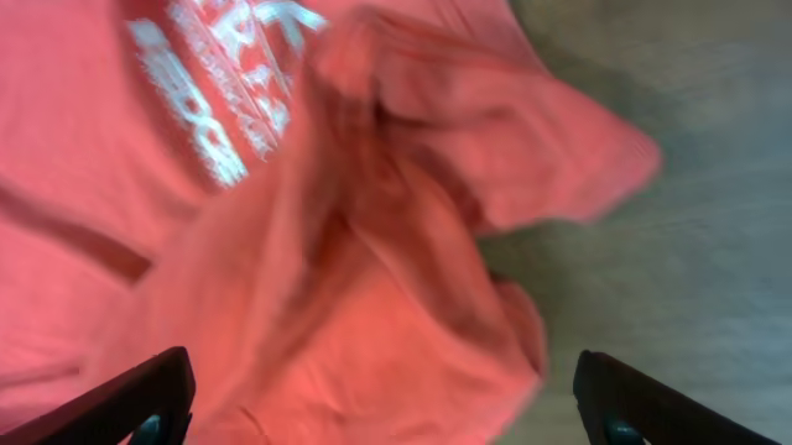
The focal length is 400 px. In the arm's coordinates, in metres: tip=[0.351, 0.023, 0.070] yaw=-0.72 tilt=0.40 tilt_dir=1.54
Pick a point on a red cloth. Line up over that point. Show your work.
Red cloth: at (334, 308)
Going straight down, the gripper lands at: (437, 289)
Offset right in the image ≈ -0.046 m
Offset up in the image ≈ -0.014 m
Image right, in the arm's axes = (cos(yaw), sin(yaw)) = (cos(-0.72), sin(-0.72)) = (0.752, -0.659)
Image up, in the arm's axes = (-sin(yaw), cos(yaw)) = (0.659, 0.752)
Move = offset right * image right + offset up * image up = -0.046 * (0.752, -0.659) + (-0.014) * (0.659, 0.752) = (-0.044, 0.020) m
New position = tip + move = (0.351, 0.023) + (-0.044, 0.020) = (0.307, 0.043) m
Distance to move = sqrt((-0.044)^2 + 0.020^2) = 0.048 m
Lined up before the move (within 0.02 m)? 0.048 >= 0.02, so no
